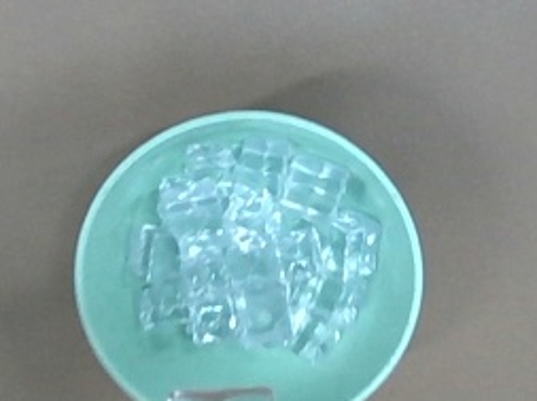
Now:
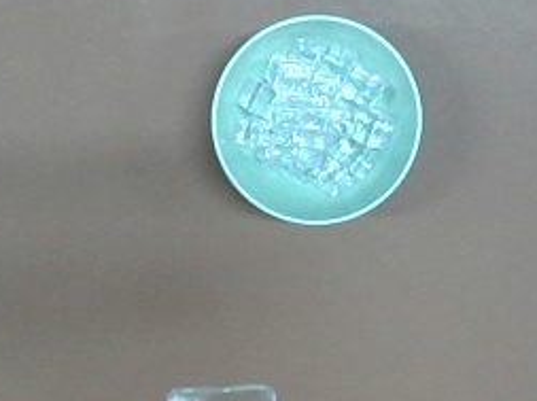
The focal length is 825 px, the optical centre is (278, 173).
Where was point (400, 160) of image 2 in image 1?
[401, 289]
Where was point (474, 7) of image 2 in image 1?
[451, 6]
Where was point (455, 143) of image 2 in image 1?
[479, 218]
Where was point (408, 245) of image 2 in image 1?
[451, 380]
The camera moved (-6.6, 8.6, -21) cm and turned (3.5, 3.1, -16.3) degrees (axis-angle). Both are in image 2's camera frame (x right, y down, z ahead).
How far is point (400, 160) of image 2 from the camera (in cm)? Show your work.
In image 1: (401, 289)
Lens distortion: small
Corrected for the turn = (401, 289) rotated by (-3.5, -3.1, 16.3) degrees = (313, 363)
Parallax in y = 363 − 160 = 203 px
Pixels from centre = 363 − 173 = 190 px
Depth = (focal length × move down − pixels from centre × move ahead) / parallax = (825 × 8.6 − 190 × (-21)) / 203 = (7095 − (-3990)) / 203 = 11085 / 203 = 54.6 cm
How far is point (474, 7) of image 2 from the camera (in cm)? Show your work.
In image 1: (451, 6)
Lens distortion: small
Corrected for the turn = (451, 6) rotated by (-3.5, -3.1, 16.3) degrees = (436, 106)
Parallax in y = 106 − 7 = 99 px
Pixels from centre = 106 − 173 = -67 px
Depth = (focal length × move down − pixels from centre × move ahead) / parallax = (825 × 8.6 − (-67) × (-21)) / 99 = (7095 − 1407) / 99 = 5688 / 99 = 57.5 cm
